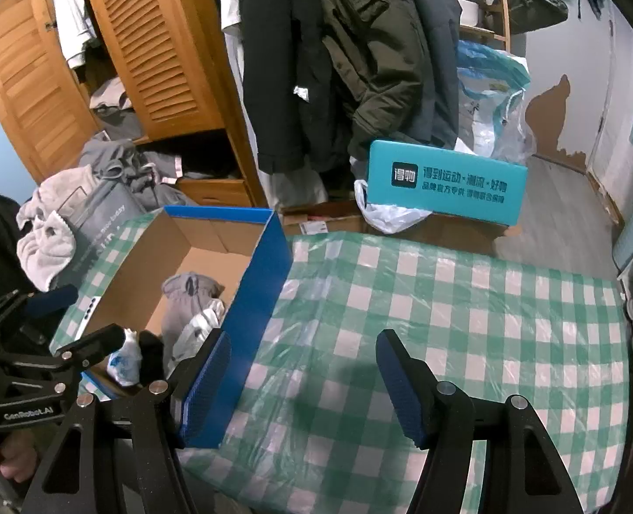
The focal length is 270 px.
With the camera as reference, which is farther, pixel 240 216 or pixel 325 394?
pixel 240 216

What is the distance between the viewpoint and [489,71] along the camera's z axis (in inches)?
14.17

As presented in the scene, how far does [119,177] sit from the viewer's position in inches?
22.60

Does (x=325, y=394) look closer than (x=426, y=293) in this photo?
Yes

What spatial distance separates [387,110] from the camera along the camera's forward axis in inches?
17.44

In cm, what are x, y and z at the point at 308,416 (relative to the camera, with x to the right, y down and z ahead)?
(-0.8, 18.4, 27.4)

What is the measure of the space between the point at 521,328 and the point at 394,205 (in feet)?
1.145

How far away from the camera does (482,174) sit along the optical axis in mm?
447

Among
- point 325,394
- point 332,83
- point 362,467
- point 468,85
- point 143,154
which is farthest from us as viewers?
point 143,154

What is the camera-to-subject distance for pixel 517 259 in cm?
77.6

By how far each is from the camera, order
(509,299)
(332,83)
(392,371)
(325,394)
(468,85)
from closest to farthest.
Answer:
1. (392,371)
2. (325,394)
3. (509,299)
4. (468,85)
5. (332,83)

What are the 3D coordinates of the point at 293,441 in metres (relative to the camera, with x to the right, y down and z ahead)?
(-0.024, 0.208, 0.253)

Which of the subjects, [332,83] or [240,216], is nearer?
[240,216]

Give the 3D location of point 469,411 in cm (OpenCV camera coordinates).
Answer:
(4.6, 4.5, 6.1)

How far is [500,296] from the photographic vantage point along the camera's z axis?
0.335 meters

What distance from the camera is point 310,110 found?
0.548m

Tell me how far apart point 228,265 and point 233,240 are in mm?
50

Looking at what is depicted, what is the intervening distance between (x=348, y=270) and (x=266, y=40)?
20.07 inches

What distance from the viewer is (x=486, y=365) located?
0.946ft

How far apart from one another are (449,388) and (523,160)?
60.7 centimetres

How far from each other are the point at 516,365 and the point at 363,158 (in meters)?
0.468

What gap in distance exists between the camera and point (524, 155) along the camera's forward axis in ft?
1.413

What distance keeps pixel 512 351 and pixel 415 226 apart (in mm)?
349
